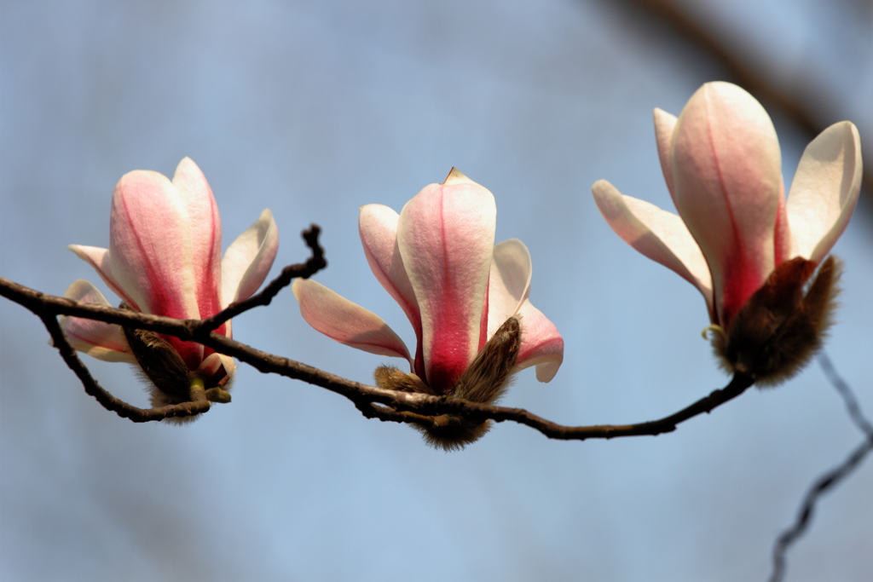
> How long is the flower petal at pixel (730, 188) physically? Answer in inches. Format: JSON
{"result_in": 2.8}
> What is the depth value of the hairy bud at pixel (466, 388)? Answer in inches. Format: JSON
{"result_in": 14.9}
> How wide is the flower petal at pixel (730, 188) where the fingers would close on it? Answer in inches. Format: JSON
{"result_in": 1.2}
